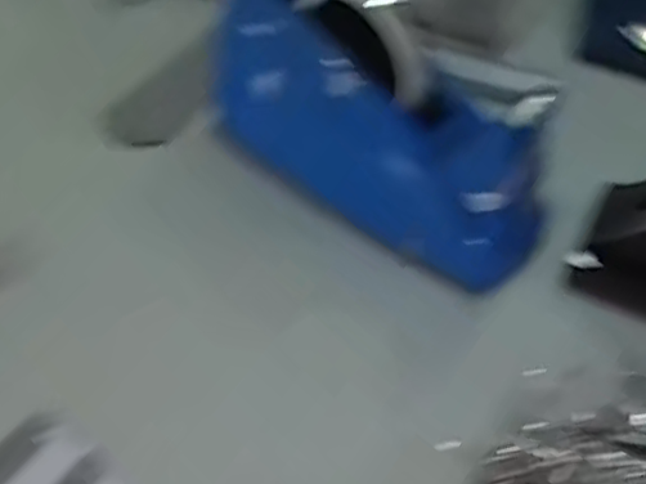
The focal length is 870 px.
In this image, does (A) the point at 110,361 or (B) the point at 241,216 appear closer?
(B) the point at 241,216

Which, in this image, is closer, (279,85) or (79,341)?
(279,85)

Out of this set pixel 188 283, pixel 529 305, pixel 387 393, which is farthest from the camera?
pixel 188 283

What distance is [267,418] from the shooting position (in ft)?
1.95

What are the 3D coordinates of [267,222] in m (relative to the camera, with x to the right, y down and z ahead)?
(-0.035, -0.012, 0.539)

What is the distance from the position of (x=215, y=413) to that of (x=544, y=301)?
0.859 feet

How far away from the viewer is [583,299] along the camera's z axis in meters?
0.47

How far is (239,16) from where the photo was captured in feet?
1.61

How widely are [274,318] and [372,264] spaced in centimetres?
9.5

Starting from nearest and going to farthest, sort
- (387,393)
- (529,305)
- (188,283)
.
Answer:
(529,305) → (387,393) → (188,283)

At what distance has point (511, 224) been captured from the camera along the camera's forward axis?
45.4cm

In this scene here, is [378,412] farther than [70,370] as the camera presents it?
No

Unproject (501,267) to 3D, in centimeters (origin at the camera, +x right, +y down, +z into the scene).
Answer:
(9.5, 1.3, 46.1)

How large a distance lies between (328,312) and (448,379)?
0.09m

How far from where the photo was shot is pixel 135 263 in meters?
0.61

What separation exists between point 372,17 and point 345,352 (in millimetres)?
209

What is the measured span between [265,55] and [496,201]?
15.3 centimetres

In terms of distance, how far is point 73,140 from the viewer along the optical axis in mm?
602

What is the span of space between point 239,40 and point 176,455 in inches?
12.01

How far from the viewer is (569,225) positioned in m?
0.47

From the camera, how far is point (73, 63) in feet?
1.94

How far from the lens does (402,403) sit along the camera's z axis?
52.9cm

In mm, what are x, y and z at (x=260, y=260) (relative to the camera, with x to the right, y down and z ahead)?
(-40, 12, 556)
